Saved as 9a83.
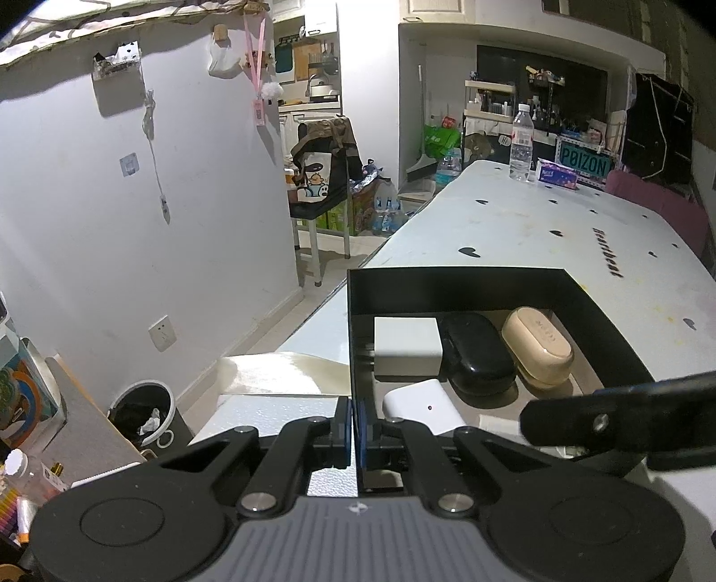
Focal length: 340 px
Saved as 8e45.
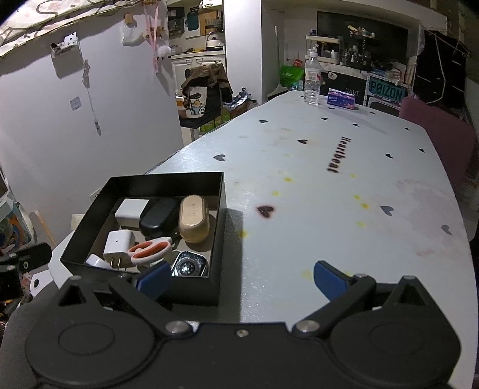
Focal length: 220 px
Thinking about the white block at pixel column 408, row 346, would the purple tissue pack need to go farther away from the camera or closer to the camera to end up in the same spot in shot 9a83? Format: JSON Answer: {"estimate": "closer"}
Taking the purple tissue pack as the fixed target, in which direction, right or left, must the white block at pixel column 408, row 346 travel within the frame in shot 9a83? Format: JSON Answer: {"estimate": "right"}
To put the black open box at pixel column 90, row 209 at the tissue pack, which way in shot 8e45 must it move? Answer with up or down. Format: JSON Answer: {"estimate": "up"}
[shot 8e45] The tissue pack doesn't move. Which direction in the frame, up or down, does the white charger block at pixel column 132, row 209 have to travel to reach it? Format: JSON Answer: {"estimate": "up"}
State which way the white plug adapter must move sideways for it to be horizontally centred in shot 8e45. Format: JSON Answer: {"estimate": "right"}
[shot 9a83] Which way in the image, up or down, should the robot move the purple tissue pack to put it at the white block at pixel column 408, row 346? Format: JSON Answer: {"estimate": "down"}
